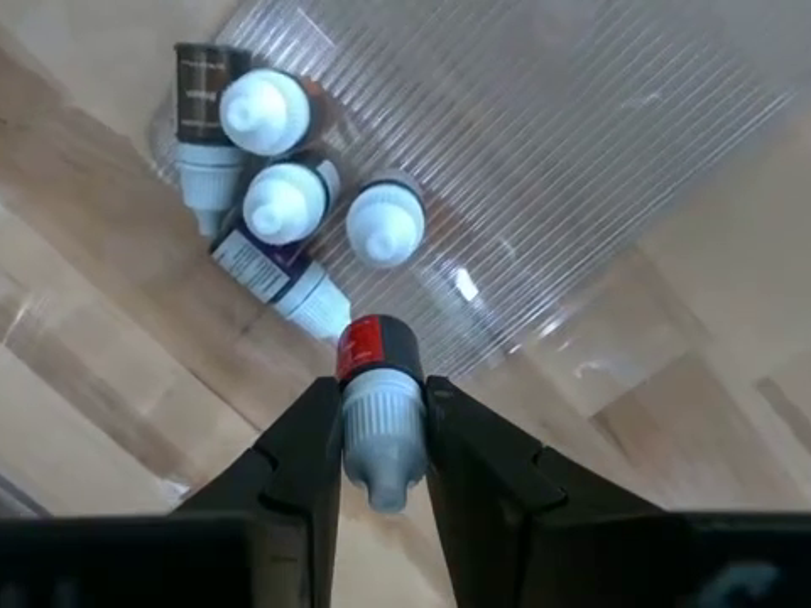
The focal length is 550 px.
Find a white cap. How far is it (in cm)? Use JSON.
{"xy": [266, 108], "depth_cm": 11.8}
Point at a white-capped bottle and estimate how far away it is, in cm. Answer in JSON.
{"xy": [274, 269], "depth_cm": 14.8}
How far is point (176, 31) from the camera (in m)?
0.151
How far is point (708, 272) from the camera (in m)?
0.156
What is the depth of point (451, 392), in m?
0.098
